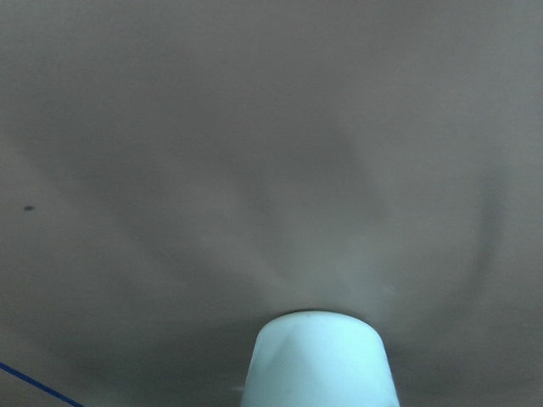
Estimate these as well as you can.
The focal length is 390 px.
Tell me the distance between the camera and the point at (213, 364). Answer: 22.5 cm.
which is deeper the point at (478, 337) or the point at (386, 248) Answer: The point at (478, 337).
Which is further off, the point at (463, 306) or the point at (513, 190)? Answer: The point at (463, 306).
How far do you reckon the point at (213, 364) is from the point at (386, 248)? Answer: 13.7 cm.
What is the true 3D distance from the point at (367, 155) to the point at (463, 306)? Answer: 9.1 cm.
